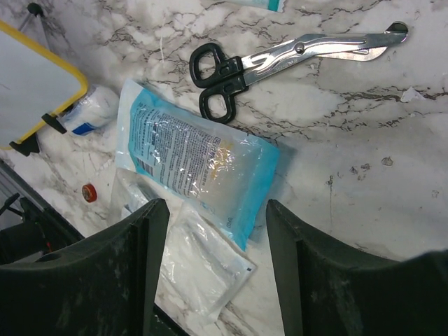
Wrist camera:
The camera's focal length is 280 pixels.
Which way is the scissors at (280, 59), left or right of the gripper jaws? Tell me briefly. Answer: Right, no doubt.
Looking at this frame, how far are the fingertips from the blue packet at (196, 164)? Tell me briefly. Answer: Estimated at 8.0 centimetres.
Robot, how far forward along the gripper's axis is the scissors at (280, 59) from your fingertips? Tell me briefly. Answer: Estimated 8.8 centimetres.
